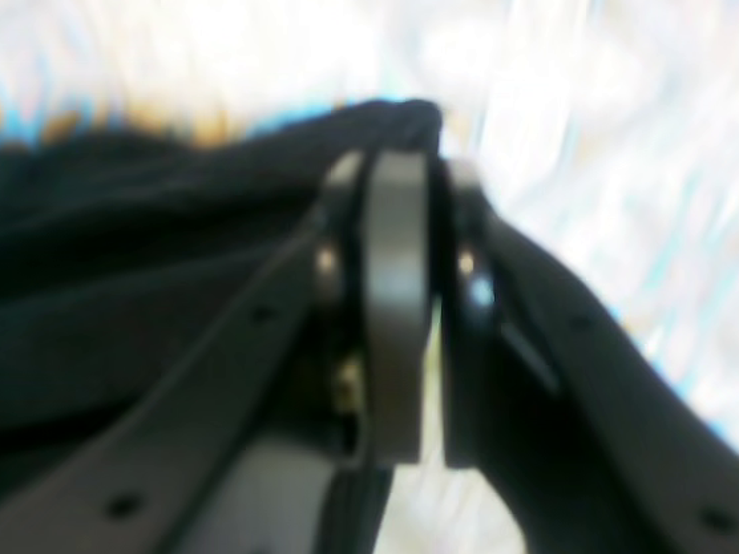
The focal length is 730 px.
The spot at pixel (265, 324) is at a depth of 8.4 centimetres.
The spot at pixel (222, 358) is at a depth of 7.9 centimetres.
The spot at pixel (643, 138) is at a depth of 23.1 centimetres.
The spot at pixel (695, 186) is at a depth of 22.6 centimetres.
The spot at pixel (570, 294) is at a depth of 8.5 centimetres.
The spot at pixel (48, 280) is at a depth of 22.0 centimetres.
